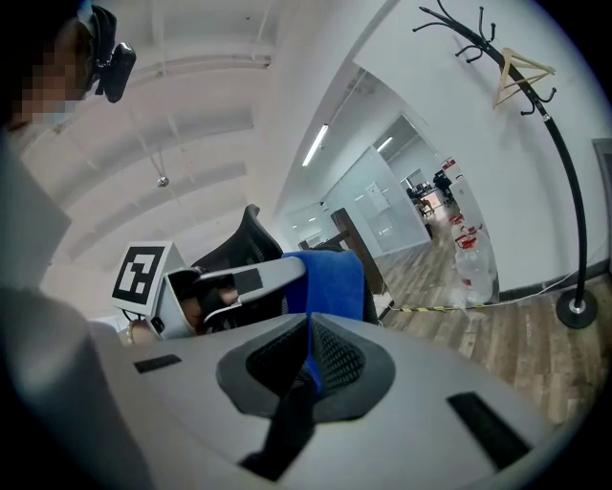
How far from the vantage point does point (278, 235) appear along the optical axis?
407.6 cm

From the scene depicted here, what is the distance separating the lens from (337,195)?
3.95 m

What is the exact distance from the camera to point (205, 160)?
2328 millimetres

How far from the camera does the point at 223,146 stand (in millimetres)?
2310

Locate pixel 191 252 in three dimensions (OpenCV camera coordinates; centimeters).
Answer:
(-439.1, 29.5, 450.1)

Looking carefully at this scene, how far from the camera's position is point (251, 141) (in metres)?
2.44

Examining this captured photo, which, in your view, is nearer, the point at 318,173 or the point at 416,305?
the point at 416,305

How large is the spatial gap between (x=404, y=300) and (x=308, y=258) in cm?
176.7

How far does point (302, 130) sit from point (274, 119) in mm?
680

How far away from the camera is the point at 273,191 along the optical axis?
258.2 cm

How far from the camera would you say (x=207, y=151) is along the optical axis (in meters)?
2.19

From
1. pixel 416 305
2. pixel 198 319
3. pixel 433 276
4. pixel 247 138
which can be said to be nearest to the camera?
pixel 198 319

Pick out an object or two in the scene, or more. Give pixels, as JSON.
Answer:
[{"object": "cloth", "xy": [329, 282]}]

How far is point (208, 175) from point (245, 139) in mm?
1199

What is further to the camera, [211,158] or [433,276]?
[211,158]

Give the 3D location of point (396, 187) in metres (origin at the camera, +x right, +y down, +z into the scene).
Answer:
(1.768, -1.176, 2.623)

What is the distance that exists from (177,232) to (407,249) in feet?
20.46

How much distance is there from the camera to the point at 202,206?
341.7cm
